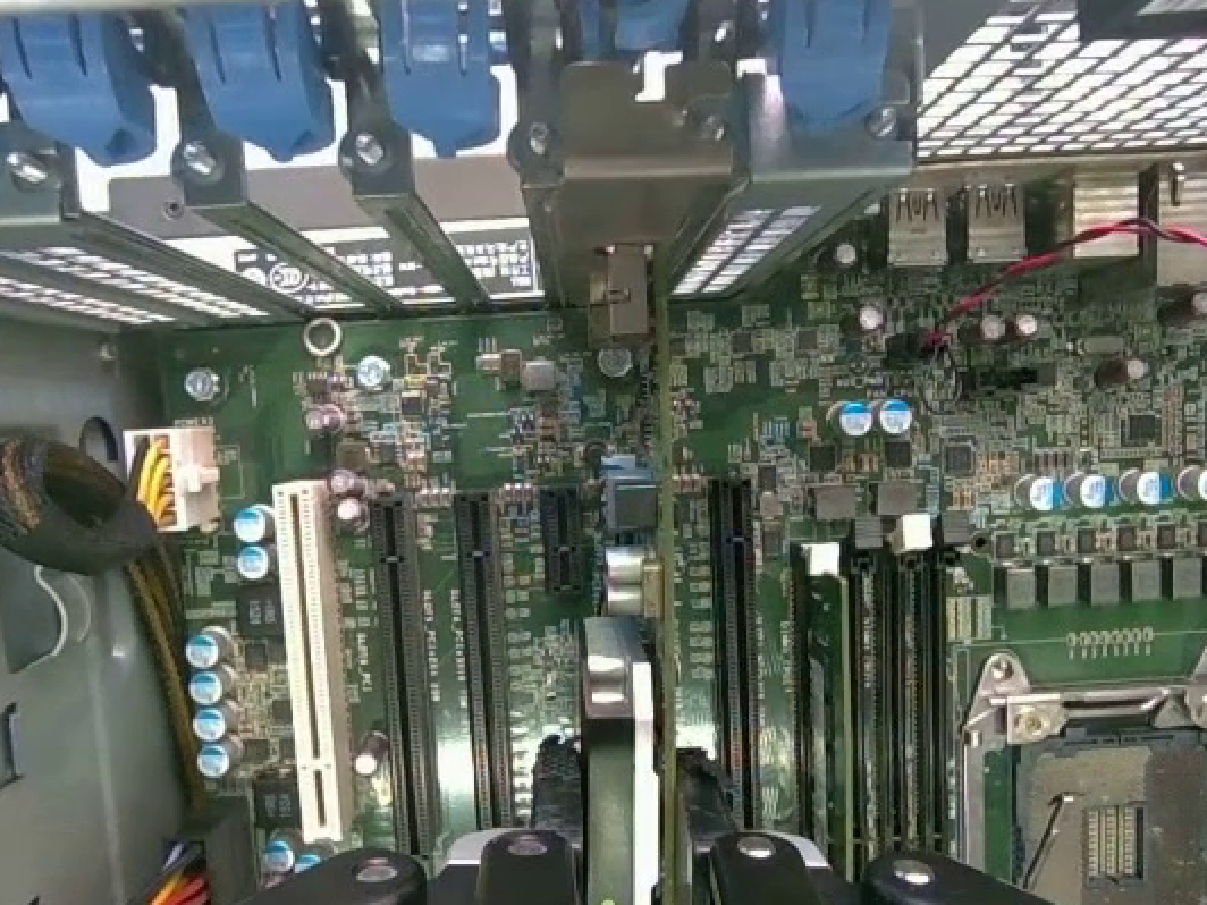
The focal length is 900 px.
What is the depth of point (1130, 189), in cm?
18.7
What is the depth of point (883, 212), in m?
0.199
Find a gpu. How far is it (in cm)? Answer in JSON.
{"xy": [622, 699], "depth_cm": 13.8}
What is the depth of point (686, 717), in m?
0.222
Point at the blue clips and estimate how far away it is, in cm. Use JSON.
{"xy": [436, 64], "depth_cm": 9.3}
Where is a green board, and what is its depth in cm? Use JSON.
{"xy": [947, 402], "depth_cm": 21.8}
